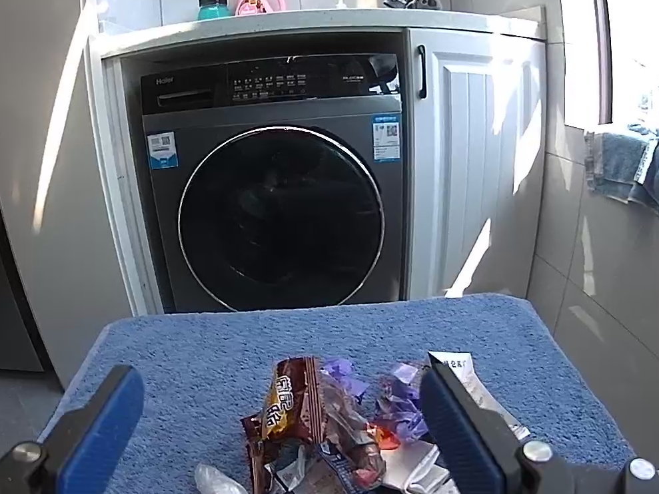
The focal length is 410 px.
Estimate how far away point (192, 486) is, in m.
0.303
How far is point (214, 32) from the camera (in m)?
0.804
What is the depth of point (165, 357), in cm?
47.7
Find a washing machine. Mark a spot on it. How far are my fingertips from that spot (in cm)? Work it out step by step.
Where the fingertips would meet: at (281, 362), depth ≈ 13.1 cm
Washing machine: at (274, 160), depth ≈ 87.8 cm
Forward = object depth - fingertip depth = 87.8 - 13.1 = 74.7 cm
Right of the fingertips ≈ -1.6 cm
Down from the fingertips ≈ -24.3 cm
Total distance = sqrt(forward^2 + right^2 + down^2) = sqrt(74.7^2 + (-1.6)^2 + (-24.3)^2) = 78.6 cm
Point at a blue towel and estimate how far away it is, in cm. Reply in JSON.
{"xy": [612, 154], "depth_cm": 65.3}
